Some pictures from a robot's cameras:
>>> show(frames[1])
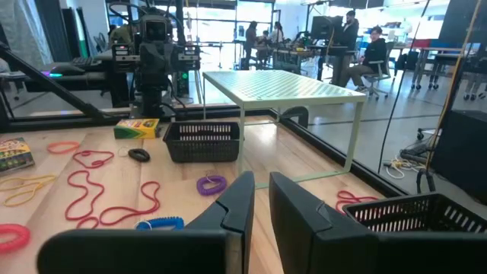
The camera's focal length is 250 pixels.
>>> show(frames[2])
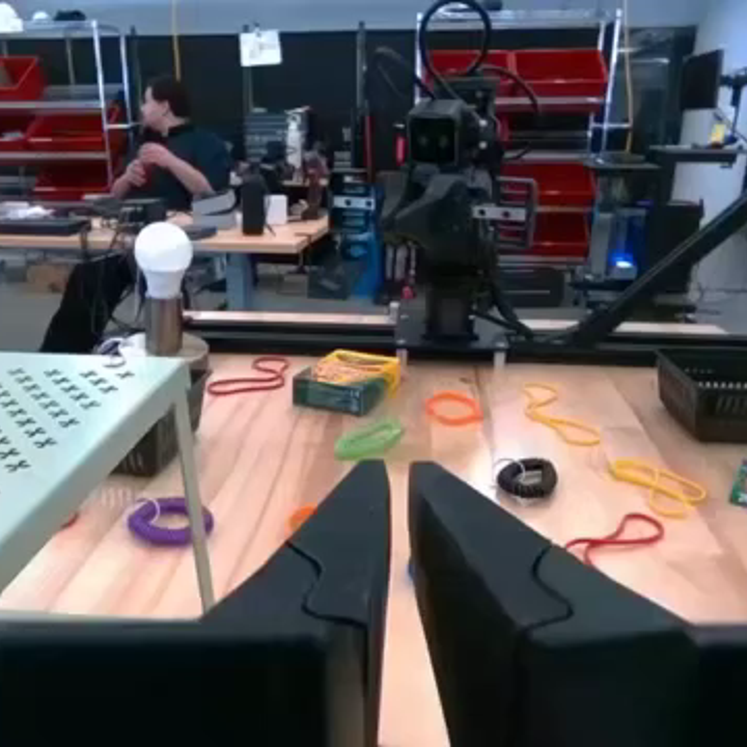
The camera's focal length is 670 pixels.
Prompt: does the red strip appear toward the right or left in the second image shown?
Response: Right.

